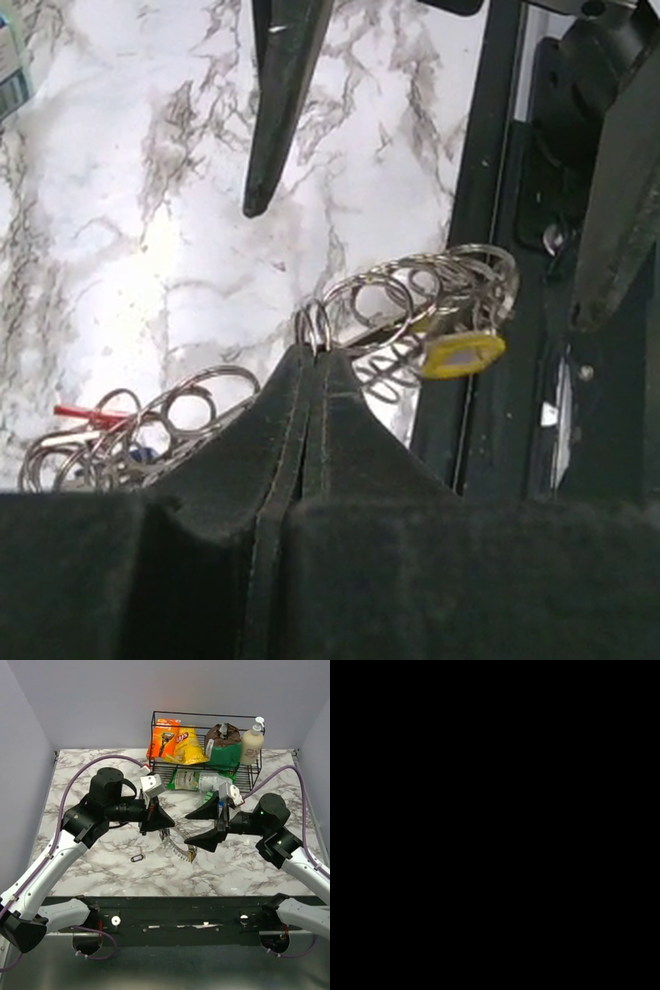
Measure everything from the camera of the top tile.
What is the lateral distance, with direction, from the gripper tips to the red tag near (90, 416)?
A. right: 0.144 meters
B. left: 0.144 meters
B

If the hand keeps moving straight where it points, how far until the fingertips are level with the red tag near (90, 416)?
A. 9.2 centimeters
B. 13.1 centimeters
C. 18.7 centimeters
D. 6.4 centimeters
B

